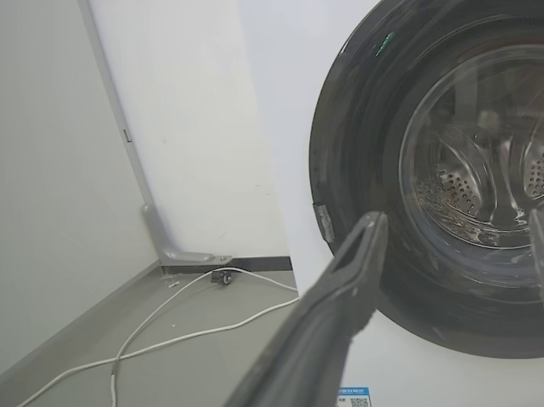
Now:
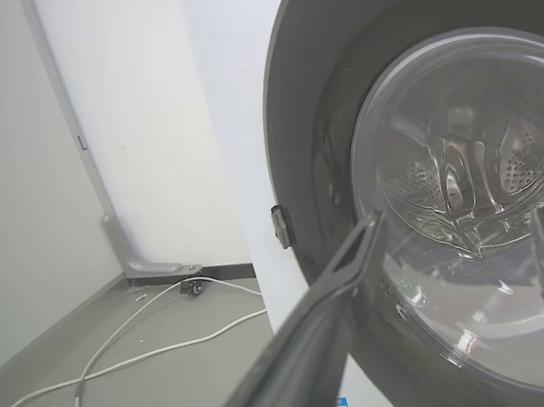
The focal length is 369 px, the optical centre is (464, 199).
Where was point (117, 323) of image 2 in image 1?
[151, 308]
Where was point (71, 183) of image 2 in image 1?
[116, 173]
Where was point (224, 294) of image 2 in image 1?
[252, 285]
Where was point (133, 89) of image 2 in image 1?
[178, 87]
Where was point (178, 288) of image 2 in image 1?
[209, 277]
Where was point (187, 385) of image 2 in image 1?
[215, 369]
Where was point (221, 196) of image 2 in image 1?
[254, 191]
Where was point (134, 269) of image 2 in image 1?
[169, 258]
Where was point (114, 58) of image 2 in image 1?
[162, 57]
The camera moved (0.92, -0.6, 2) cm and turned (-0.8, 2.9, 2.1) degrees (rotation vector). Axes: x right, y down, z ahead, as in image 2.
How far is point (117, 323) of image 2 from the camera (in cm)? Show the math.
Same point in image 1: (151, 308)
Lens distortion: too large to triangulate
Depth ≈ 94.1 cm
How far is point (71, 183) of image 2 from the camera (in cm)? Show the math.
Same point in image 1: (116, 173)
Lens distortion: too large to triangulate
Depth ≈ 87.7 cm
